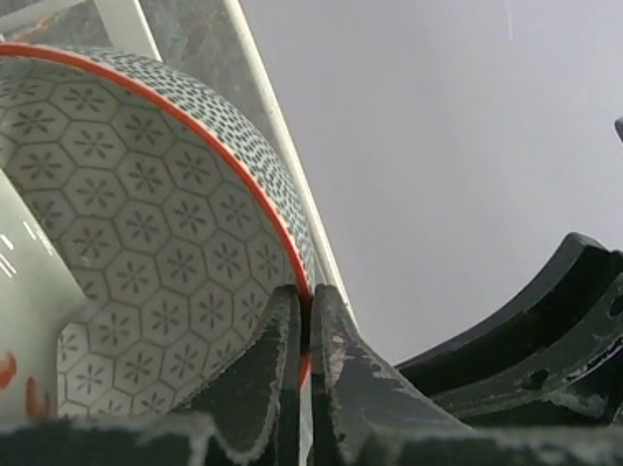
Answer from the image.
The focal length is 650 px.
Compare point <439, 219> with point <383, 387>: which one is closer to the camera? Point <383, 387>
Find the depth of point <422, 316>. 653 mm
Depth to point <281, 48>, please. 589 mm
